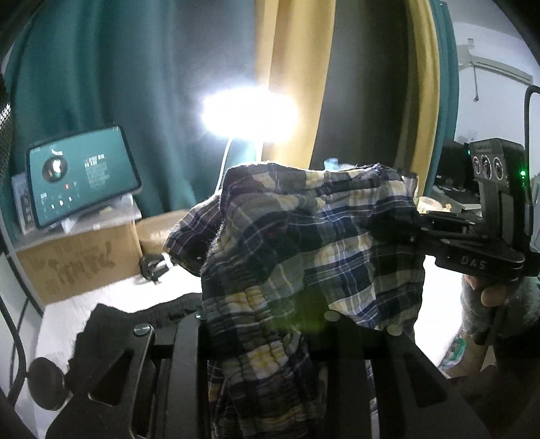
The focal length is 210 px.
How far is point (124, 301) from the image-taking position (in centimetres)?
27.9

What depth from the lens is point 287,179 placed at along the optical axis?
0.375ft

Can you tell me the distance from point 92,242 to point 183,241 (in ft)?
0.948

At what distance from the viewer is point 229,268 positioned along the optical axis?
8.6cm

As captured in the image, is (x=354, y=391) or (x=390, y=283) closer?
(x=354, y=391)

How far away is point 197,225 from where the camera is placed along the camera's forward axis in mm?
120

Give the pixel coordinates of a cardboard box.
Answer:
(78, 260)

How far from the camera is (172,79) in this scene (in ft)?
1.035

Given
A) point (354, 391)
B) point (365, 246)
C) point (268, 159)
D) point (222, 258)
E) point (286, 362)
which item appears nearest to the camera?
point (354, 391)

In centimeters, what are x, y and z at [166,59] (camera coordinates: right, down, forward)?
(-21.0, -33.3, 28.1)

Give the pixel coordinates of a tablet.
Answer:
(80, 178)

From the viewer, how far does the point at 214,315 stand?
0.252ft

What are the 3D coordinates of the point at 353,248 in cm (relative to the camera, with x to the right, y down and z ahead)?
(6.0, 1.8, 13.7)

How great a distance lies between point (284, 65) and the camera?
0.435 meters

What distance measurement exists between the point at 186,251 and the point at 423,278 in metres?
0.209

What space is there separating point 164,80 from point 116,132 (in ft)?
0.495

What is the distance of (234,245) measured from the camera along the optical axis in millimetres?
90

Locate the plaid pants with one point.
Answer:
(297, 243)

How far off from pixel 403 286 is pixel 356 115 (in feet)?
2.757

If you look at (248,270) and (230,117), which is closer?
(248,270)
